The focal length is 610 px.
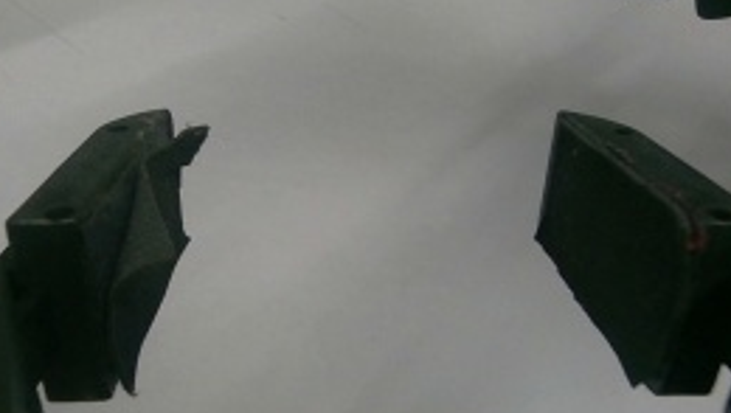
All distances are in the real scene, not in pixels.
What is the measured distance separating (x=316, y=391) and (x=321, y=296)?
1.29 inches

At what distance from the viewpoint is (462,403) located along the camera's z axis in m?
0.185

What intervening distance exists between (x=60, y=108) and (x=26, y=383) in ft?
0.637

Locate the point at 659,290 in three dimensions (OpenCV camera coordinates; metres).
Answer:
(0.039, 0.011, 0.083)

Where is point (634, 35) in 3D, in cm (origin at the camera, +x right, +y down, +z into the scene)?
(15.9, -10.3, 36.9)

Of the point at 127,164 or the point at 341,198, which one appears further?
the point at 341,198

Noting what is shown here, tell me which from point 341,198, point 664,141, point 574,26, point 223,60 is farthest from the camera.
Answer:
point 574,26

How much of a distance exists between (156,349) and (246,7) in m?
0.189

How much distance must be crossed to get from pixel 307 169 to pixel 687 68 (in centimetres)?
24.7

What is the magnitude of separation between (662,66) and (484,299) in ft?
0.712

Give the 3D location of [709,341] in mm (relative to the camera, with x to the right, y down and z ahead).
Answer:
(45, 18, 83)

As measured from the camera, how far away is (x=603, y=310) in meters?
0.096

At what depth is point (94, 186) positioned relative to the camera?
0.260 feet

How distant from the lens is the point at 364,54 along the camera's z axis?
0.965 ft

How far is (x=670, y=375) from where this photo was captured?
0.084 meters

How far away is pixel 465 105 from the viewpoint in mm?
284

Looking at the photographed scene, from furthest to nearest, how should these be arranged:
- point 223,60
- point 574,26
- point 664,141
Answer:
point 574,26, point 664,141, point 223,60

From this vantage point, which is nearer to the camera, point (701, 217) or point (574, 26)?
point (701, 217)

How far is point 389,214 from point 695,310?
0.152 metres

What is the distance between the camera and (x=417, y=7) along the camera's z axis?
33.5 cm

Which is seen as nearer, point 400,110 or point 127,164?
point 127,164

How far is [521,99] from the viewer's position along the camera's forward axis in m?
0.298

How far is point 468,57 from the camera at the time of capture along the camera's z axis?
12.32 inches
